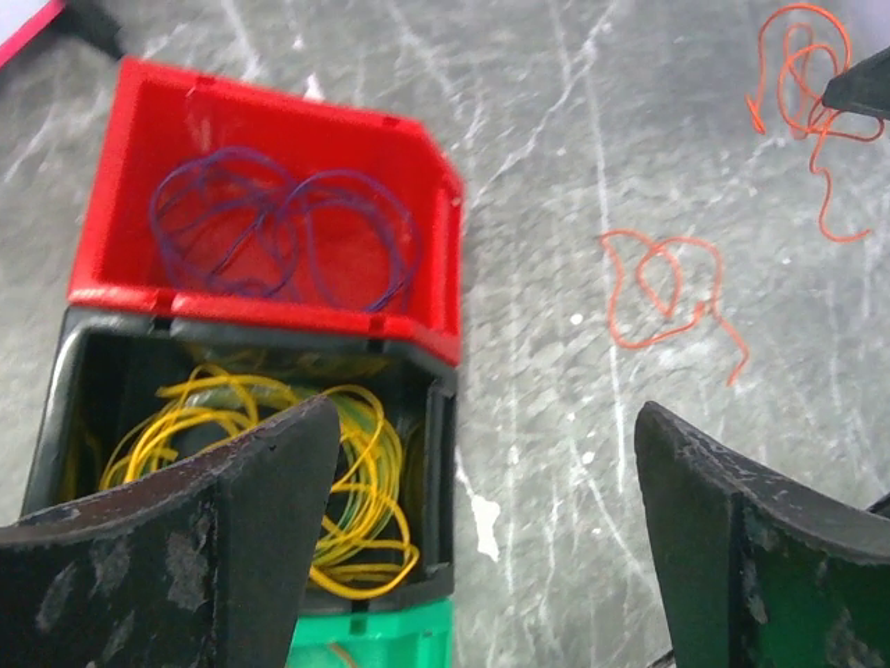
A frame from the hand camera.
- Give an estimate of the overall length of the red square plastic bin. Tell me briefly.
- It's about 0.182 meters long.
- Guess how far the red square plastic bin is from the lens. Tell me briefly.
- 0.290 meters.
